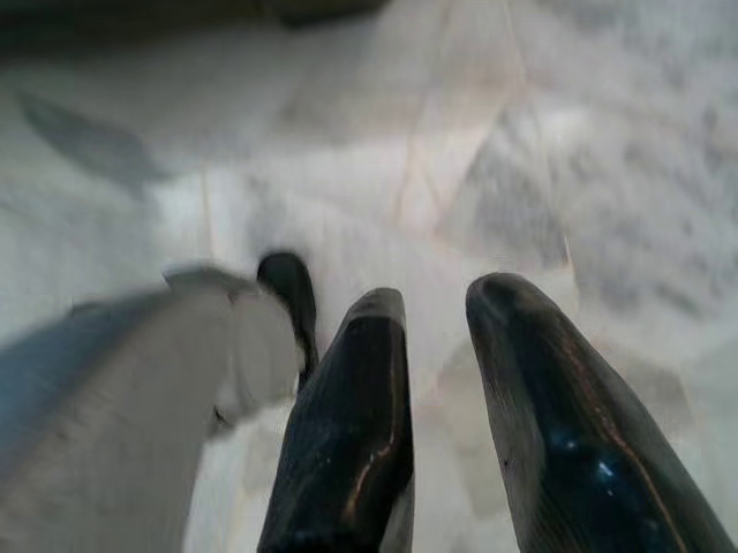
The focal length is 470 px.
[request] Need depth of point x=543, y=74 from the camera.
[reply] 24.7in.
[request] From where the camera stands, is point x=272, y=157 or point x=519, y=280 closer?
[reply] Point x=519, y=280.
[request] Can you tell me whether point x=243, y=375 or point x=590, y=130 is closer to the camera?
[reply] Point x=243, y=375.
[request] depth from camera for point x=707, y=275
[reply] 25.9in.
